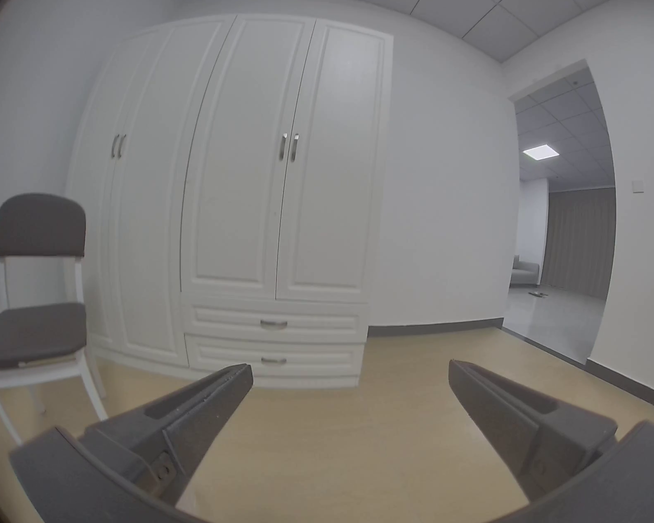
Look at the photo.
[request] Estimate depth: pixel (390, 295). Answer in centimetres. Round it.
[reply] Estimated at 151 centimetres.
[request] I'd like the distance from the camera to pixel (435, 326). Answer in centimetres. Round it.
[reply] 160 centimetres from the camera.
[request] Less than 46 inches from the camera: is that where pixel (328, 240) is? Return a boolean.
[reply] True
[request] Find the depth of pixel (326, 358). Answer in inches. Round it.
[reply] Around 36 inches.
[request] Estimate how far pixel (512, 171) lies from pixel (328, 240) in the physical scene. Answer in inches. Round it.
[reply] My estimate is 81 inches.
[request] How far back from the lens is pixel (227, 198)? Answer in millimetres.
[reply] Its depth is about 768 millimetres.
